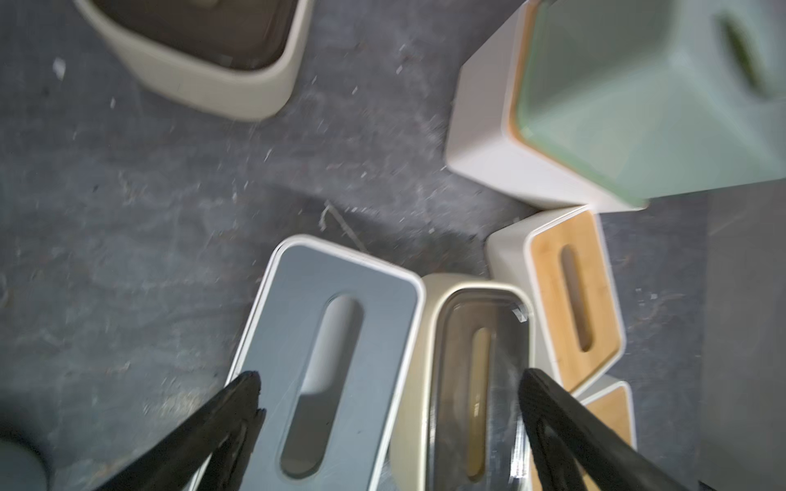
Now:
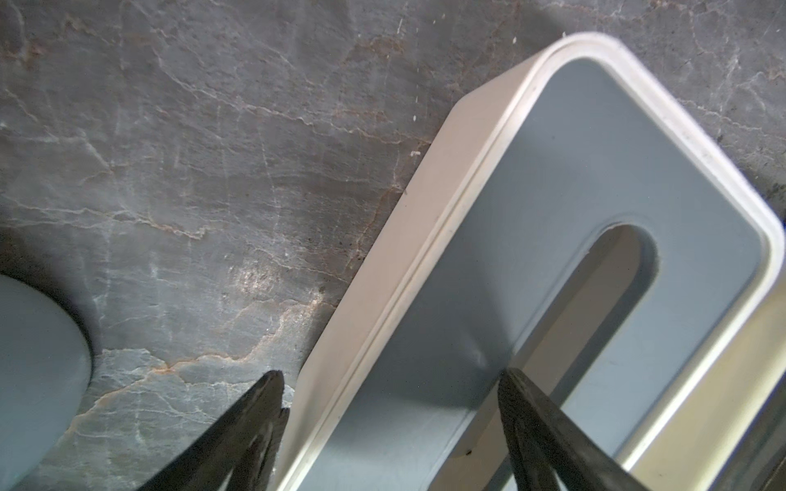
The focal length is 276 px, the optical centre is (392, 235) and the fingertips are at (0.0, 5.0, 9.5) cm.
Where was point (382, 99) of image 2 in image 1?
[232, 258]
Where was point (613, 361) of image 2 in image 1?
[363, 357]
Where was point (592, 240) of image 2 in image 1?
[326, 307]
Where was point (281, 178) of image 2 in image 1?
[177, 317]
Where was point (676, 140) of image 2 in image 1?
[347, 259]
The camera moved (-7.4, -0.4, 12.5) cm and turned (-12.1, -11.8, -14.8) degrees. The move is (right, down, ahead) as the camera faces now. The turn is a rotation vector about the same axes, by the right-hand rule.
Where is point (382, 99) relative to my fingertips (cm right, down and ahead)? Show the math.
In image 1: (232, 258)
Lens distortion: small
Without the rotation = (232, 258) rotated by (12.1, 11.8, 14.8) degrees = (305, 169)
Shift in x = 305 − 382 = -77 px
Pixels from centre = 305 − 392 = -87 px
Depth = (focal length × move right − pixels from centre × move ahead) / shift = (276 × (-7.4) − (-87) × 12.5) / (-77) = (-2042.4 − (-1087.5)) / (-77) = -954.9 / (-77) = 12.4 cm
Right of the camera ≈ -0.5 cm
Down from the camera ≈ -5.7 cm
From the fingertips = (right, down, depth) − fingertips = (-0.5, -5.7, 12.4) − (0.0, 5.0, 9.5) = (-0.5, -10.7, 2.9) cm
Between the fingers? no
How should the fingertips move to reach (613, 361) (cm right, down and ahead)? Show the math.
In image 1: (363, 357)
Lens distortion: small
Without the rotation = (363, 357) rotated by (12.1, 11.8, 14.8) degrees = (399, 289)
Shift in x = 399 − 613 = -214 px
Pixels from centre = 399 − 392 = 7 px
Depth = (focal length × move right − pixels from centre × move ahead) / shift = (276 × (-7.4) − 7 × 12.5) / (-214) = (-2042.4 − 87.5) / (-214) = -2129.9 / (-214) = 10.0 cm
Right of the camera ≈ 8.0 cm
Down from the camera ≈ 4.3 cm
From the fingertips = (right, down, depth) − fingertips = (8.0, 4.3, 10.0) − (0.0, 5.0, 9.5) = (8.0, -0.7, 0.5) cm
Between the fingers? no
